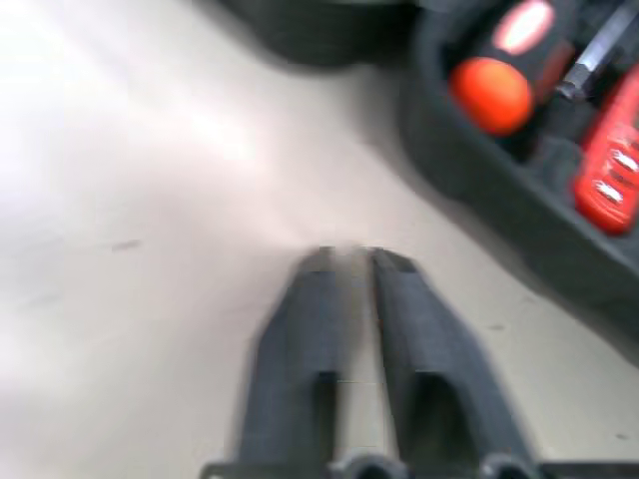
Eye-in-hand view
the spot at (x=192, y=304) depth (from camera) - 3.6 in
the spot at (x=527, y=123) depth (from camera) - 4.6 in
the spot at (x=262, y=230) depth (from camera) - 4.0 in
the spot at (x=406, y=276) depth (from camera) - 3.5 in
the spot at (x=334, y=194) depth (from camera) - 4.3 in
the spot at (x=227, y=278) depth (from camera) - 3.7 in
